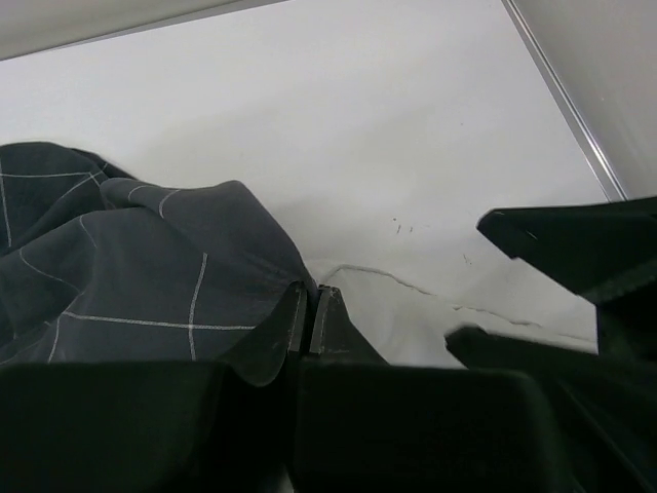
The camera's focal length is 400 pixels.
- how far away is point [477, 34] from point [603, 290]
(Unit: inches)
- 17.6 inches
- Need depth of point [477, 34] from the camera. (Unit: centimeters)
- 52.3 centimeters
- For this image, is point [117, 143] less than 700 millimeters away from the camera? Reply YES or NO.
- YES
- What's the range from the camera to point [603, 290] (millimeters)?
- 199 millimeters
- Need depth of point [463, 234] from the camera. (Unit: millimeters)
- 457 millimeters
